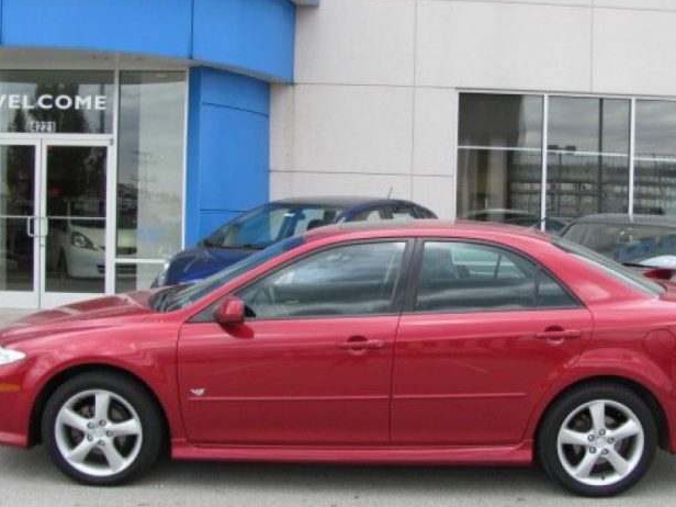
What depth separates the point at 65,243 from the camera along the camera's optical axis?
11784 mm

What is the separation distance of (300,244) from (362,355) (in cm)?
80

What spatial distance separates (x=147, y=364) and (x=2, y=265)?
8.30m

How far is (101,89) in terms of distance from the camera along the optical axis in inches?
461

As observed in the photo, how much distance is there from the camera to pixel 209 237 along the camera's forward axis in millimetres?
9300

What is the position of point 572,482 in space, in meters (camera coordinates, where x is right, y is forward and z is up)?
(1.29, 4.51, -1.26)

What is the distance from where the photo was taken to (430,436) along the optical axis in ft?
14.8

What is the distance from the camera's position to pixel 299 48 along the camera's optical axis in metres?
12.3

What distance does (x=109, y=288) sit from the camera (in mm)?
11720

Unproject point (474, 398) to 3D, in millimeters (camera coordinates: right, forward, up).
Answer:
(738, 4448, -786)

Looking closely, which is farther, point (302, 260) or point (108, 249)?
point (108, 249)

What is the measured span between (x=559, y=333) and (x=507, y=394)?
1.43ft

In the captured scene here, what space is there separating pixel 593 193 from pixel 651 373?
879 centimetres

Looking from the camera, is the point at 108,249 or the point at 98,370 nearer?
the point at 98,370

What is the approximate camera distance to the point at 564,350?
4.44 metres

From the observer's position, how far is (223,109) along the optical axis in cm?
1147

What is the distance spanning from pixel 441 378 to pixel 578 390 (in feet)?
2.51

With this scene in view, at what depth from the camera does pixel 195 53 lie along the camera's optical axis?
34.9ft

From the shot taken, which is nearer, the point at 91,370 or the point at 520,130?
the point at 91,370

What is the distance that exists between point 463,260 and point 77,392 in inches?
88.7

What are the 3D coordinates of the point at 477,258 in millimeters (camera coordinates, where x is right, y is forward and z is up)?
(791, 4664, -28)
